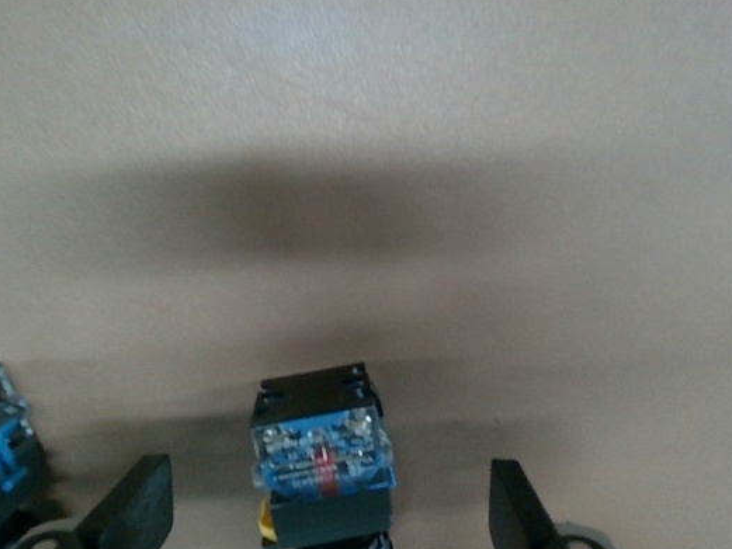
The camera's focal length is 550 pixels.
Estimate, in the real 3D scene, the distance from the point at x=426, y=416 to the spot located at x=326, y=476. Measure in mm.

43 millimeters

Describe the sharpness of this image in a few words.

Slightly blurry and grainy

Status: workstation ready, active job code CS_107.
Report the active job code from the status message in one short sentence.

The active job code is CS_107.

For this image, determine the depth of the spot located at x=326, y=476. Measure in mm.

141 millimeters

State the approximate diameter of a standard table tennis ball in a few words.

About 40 millimetres

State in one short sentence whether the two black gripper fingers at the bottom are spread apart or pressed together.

The two gripper fingers are spread apart.

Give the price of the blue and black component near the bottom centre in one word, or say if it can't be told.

Unknown

